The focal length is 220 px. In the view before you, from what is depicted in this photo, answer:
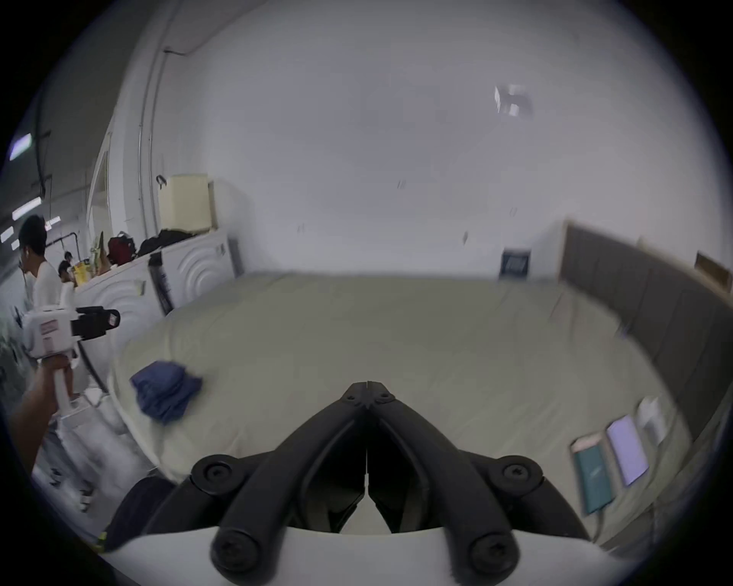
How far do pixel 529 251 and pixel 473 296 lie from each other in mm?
550

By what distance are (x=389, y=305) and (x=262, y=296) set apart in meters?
0.624

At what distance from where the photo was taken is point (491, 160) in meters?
0.853

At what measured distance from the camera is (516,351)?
19.00 inches

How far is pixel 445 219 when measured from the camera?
41.54 inches

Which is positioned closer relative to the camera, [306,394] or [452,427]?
[452,427]

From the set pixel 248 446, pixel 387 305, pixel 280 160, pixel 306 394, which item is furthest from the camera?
pixel 280 160

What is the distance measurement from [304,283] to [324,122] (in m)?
0.955

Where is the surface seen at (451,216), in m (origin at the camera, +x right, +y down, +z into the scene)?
(0.447, -0.402, 1.038)

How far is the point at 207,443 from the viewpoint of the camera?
0.281 m

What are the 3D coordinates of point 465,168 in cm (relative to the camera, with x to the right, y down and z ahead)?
(50.3, -63.9, 91.5)

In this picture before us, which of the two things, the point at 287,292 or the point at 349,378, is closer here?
the point at 349,378

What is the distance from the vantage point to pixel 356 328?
2.189 ft

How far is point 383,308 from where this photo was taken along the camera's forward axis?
0.785 metres

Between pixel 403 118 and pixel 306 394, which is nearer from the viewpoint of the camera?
pixel 306 394

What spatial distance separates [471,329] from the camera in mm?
602

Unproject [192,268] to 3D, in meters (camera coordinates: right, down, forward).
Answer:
(-1.097, -0.160, 1.072)

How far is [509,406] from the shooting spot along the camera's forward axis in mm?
344

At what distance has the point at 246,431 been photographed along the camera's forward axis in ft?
1.070

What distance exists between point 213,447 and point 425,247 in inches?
47.11

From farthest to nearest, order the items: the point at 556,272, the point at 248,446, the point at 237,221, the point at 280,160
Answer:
the point at 237,221, the point at 280,160, the point at 556,272, the point at 248,446

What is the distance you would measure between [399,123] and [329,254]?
0.873 m

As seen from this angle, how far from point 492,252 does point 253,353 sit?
3.920 feet
